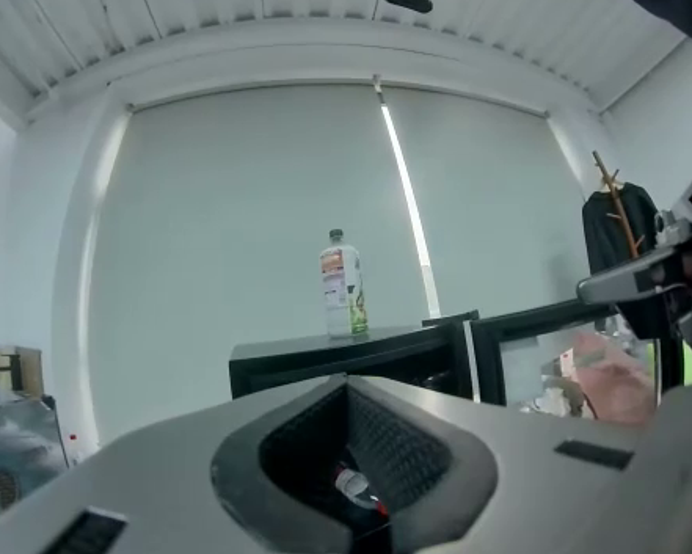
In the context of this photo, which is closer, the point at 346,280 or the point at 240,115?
the point at 346,280

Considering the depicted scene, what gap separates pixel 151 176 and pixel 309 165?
925 mm

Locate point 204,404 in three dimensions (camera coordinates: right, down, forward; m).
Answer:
(-0.623, 0.577, 0.909)

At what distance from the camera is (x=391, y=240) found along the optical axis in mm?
1143

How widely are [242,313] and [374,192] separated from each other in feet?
2.871

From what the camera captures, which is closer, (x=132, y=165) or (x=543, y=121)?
(x=132, y=165)

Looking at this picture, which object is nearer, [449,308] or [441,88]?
[449,308]

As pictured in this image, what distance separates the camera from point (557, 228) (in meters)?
1.337

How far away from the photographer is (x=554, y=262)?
1.277 metres

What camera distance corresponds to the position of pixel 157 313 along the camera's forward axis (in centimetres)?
94.1

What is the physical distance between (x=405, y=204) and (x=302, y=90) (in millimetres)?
1029

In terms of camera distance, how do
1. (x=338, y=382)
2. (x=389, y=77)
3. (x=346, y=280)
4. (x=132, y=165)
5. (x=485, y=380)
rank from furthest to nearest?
(x=389, y=77)
(x=132, y=165)
(x=346, y=280)
(x=485, y=380)
(x=338, y=382)

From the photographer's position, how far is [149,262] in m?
0.973

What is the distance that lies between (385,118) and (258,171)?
853mm

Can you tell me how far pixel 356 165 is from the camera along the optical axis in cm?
119.7

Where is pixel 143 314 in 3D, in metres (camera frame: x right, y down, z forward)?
(-0.962, 0.197, 0.928)

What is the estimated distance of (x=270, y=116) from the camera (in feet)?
3.926

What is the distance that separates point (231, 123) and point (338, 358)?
4.893 feet

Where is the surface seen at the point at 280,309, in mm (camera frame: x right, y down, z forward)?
(-290, 148, 1025)

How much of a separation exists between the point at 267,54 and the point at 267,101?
12.77 inches

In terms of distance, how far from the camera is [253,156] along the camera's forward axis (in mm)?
1138

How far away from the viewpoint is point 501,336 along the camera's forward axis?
0.340m

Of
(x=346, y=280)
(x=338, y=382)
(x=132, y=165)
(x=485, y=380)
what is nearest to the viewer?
(x=338, y=382)
